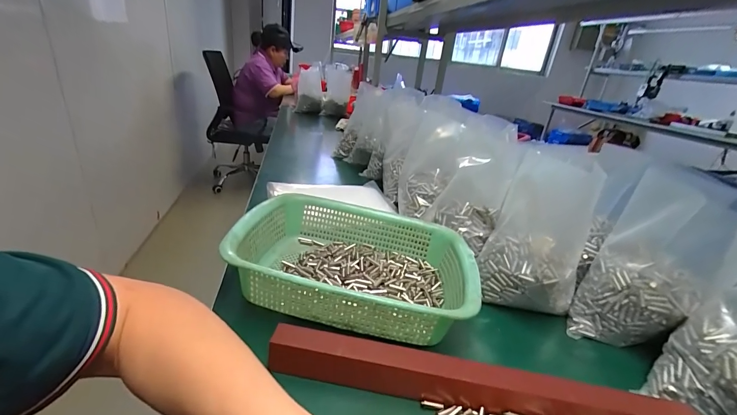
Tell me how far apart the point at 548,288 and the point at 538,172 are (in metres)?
0.150

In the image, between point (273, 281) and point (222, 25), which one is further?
point (222, 25)

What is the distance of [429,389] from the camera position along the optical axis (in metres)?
0.317

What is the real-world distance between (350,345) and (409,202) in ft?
1.263

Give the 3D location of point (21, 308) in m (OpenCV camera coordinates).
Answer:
(-0.199, 0.058, 0.192)

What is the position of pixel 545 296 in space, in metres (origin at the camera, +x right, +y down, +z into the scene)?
(0.230, 0.116, 0.434)

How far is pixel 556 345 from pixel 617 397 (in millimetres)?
171

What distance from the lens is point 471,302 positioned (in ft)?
1.156

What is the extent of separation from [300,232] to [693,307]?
511mm

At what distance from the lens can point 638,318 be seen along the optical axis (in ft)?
1.313

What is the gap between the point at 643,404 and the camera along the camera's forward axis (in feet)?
1.007

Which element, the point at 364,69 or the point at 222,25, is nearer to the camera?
the point at 364,69

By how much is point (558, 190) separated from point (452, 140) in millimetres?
266

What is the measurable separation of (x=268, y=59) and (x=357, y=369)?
82.05 inches

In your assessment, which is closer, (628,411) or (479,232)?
(628,411)

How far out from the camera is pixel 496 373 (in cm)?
31.6

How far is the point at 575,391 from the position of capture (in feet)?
1.020

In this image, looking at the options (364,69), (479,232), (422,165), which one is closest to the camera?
(479,232)

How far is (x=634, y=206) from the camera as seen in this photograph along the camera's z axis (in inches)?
16.96

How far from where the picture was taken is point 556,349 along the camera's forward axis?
475 mm

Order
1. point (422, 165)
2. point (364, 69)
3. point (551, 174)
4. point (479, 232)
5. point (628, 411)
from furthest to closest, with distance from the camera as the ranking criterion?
point (364, 69) > point (422, 165) > point (479, 232) > point (551, 174) > point (628, 411)

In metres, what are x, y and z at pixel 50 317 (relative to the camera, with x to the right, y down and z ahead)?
(-0.189, 0.065, 0.199)

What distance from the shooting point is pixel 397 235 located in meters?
0.533
